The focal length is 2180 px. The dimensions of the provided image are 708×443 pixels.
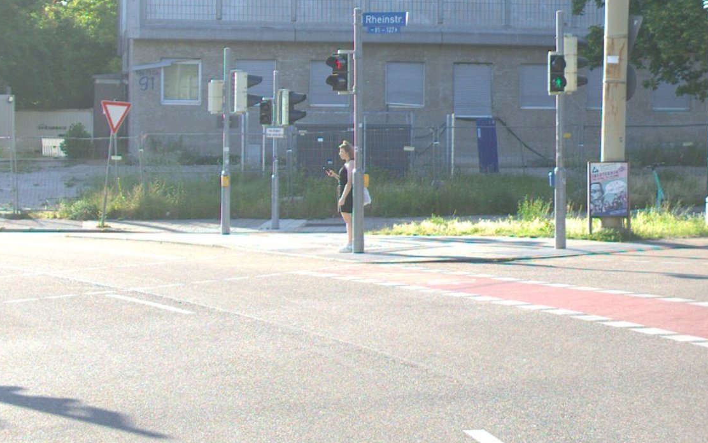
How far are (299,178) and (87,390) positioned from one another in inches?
1562

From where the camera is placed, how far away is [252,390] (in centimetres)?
1413

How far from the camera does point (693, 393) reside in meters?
13.4

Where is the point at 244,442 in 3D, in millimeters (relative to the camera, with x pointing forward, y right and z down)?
(11581, -575, 1159)

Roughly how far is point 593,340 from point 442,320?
224 centimetres

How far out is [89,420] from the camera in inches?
501

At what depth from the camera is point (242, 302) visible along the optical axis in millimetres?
21711

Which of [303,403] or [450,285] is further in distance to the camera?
[450,285]

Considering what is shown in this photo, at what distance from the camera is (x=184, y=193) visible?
5197cm

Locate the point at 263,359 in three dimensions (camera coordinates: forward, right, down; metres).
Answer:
(15.91, -0.65, 1.00)

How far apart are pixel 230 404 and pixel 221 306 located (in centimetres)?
762

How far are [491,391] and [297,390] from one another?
126cm

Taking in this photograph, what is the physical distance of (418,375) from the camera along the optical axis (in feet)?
48.3

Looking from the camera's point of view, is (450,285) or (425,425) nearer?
(425,425)

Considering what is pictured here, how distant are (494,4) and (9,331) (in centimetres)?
5059

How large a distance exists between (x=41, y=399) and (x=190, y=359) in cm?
241

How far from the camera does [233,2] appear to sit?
67.2m

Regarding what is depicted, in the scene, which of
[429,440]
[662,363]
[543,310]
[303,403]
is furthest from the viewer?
[543,310]

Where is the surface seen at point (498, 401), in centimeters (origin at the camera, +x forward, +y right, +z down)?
(1330, 88, 109)

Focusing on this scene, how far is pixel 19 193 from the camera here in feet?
193

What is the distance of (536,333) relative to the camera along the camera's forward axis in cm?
1801

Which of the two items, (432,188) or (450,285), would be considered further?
(432,188)

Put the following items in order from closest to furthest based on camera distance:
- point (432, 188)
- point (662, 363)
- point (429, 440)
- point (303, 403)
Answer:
1. point (429, 440)
2. point (303, 403)
3. point (662, 363)
4. point (432, 188)
